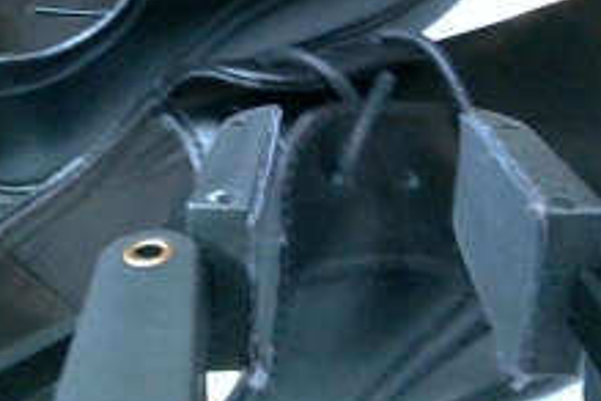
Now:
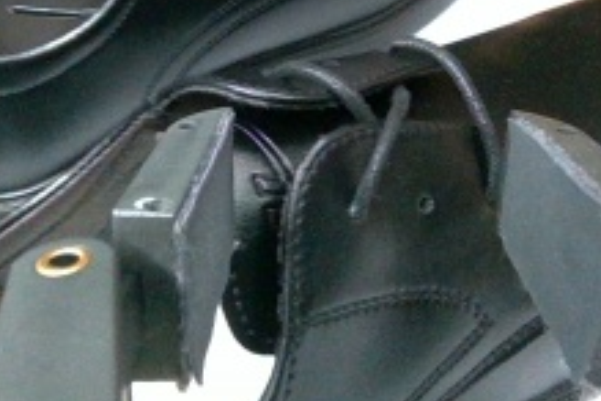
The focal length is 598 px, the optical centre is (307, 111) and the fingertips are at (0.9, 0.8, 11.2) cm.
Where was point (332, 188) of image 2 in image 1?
[318, 159]
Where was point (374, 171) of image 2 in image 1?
[357, 145]
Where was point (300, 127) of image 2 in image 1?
[290, 106]
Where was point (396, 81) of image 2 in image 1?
[382, 66]
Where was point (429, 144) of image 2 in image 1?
[411, 122]
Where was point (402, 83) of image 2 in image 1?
[387, 68]
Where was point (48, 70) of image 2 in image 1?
[66, 66]
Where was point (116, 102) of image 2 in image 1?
[129, 97]
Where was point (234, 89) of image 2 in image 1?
[230, 72]
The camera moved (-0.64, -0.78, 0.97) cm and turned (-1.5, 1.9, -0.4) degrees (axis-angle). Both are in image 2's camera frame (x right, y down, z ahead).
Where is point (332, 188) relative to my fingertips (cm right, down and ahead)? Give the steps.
Match in image 1: (318, 159)
Lens distortion: small
With the camera's turn undone = (318, 159) rotated by (1.5, -1.9, 0.4) degrees = (298, 143)
Parallax in y = 143 − 188 = -45 px
Pixels from centre = 143 − 111 = 32 px
Depth = (focal length × move down − pixels from centre × move ahead) / parallax = (598 × (-0.78) − 32 × 0.97) / (-45) = (-466.44 − 31.04) / (-45) = -497.48 / (-45) = 11.1 cm
Right of the camera = (x − centre x) × depth / focal length = (332 − 307) × 11.1 / 598 = 0.5 cm
Down from the camera = (y − centre y) × depth / focal length = (188 − 111) × 11.1 / 598 = 1.4 cm
Offset = (right, down, depth) − fingertips = (0.5, 1.4, 11.1) − (0.9, 0.8, 11.2) = (-0.4, 0.6, -0.1) cm
Would the fingertips close on that exact spot? yes
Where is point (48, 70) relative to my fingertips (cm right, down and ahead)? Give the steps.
Match in image 1: (66, 66)
Lens distortion: small
With the camera's turn undone = (66, 66) rotated by (1.5, -1.9, 0.4) degrees = (42, 48)
Parallax in y = 48 − 70 = -22 px
Pixels from centre = 48 − 111 = -63 px
Depth = (focal length × move down − pixels from centre × move ahead) / parallax = (598 × (-0.78) − (-63) × 0.97) / (-22) = (-466.44 − (-61.11)) / (-22) = -405.33 / (-22) = 18.4 cm
Right of the camera = (x − centre x) × depth / focal length = (48 − 307) × 18.4 / 598 = -8.0 cm
Down from the camera = (y − centre y) × depth / focal length = (70 − 111) × 18.4 / 598 = -1.3 cm
Offset = (right, down, depth) − fingertips = (-8.0, -1.3, 18.4) − (0.9, 0.8, 11.2) = (-8.9, -2.1, 7.2) cm
Would the fingertips close on that exact spot? no
